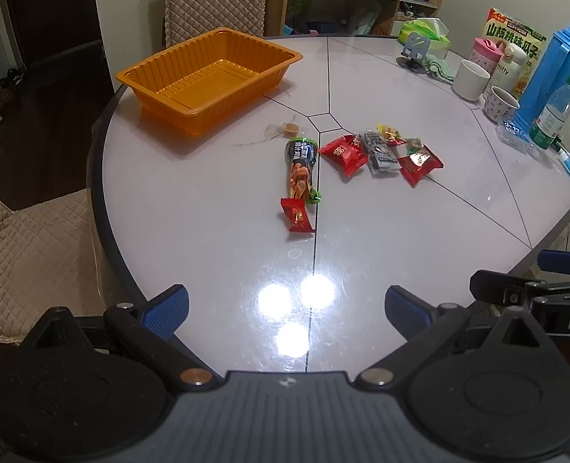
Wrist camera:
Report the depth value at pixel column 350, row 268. Looking through the camera, pixel column 350, row 268 is about 13.9 inches away.
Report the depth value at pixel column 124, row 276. Looking through the camera, pixel column 124, row 276 is about 12.4 inches away.
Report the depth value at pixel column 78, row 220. Looking through the camera, pixel column 78, row 220 is about 27.3 inches away.
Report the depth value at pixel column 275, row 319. Looking through the camera, pixel column 275, row 319 is about 12.3 inches away.
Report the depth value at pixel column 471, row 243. Looking through the camera, pixel column 471, row 243 is about 15.4 inches away.
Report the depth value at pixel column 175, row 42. Looking through the camera, pixel column 175, row 42 is about 41.1 inches away.
